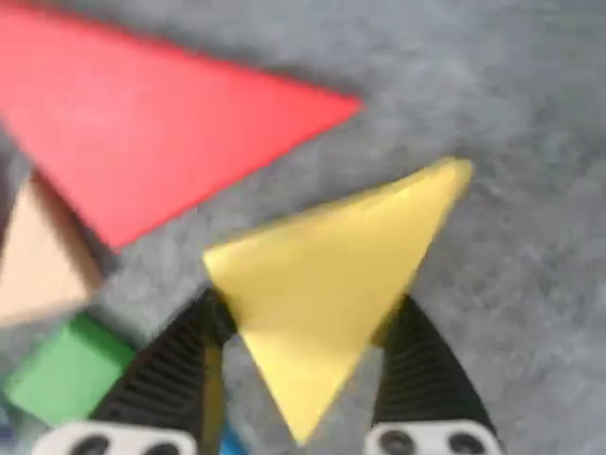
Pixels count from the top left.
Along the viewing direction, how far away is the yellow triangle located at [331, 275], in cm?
Roughly 10.9 centimeters
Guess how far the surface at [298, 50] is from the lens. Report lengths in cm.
Roughly 9.7 centimeters
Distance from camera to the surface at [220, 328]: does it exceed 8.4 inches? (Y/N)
N
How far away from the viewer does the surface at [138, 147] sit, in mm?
Roughly 98 millimeters
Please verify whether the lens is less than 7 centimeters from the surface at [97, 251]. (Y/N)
N
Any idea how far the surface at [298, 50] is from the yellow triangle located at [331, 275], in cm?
Roughly 5.4 centimeters
